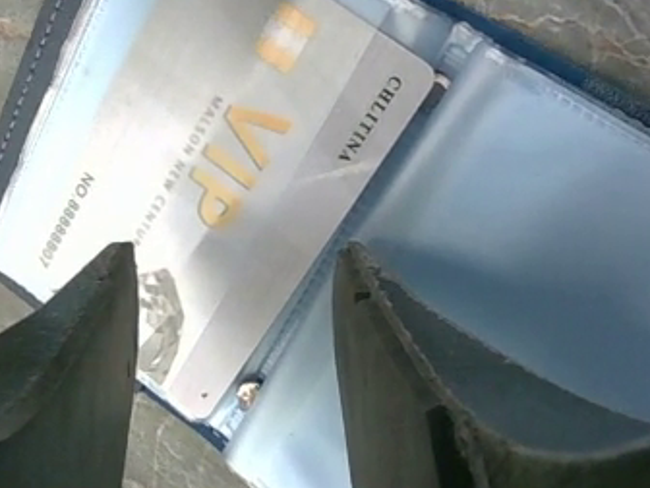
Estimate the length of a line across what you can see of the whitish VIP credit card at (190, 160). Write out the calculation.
Physical span ≈ 5.4 cm
Opposite edges: (103, 101), (321, 249)
Span in pixels = √((321 − 103)² + (249 − 101)²) = 263 px
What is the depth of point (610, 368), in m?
0.138
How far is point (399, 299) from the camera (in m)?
0.113
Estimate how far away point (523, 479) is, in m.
0.048
